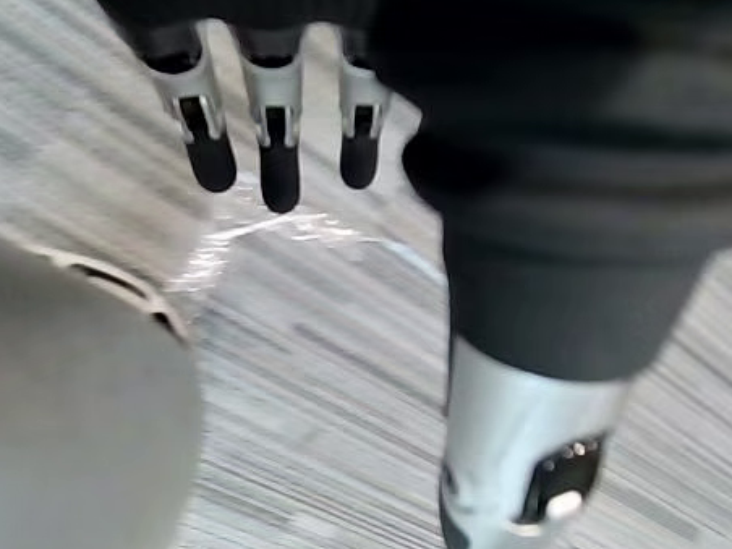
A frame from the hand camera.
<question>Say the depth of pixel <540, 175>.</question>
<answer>About 6.3 centimetres.</answer>
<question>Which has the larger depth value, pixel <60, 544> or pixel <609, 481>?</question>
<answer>Pixel <609, 481>.</answer>
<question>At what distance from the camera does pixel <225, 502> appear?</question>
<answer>About 53.4 centimetres.</answer>
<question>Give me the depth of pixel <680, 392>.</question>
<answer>About 87.1 centimetres.</answer>
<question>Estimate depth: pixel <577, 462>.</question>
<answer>About 8.4 centimetres.</answer>
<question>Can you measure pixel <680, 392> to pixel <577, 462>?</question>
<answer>About 94.6 centimetres.</answer>
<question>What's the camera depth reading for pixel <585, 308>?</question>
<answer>About 6.9 centimetres.</answer>
